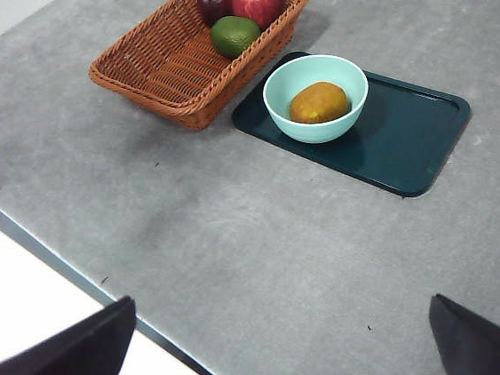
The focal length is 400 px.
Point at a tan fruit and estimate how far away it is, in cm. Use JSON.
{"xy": [320, 102], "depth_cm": 46.2}
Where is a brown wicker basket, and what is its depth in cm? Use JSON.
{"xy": [168, 67], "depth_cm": 59.4}
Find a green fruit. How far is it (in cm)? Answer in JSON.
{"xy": [234, 35], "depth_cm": 54.0}
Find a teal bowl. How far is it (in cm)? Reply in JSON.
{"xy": [304, 125], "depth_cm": 44.0}
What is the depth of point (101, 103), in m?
0.582
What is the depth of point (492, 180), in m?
0.431
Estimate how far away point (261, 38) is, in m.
0.517
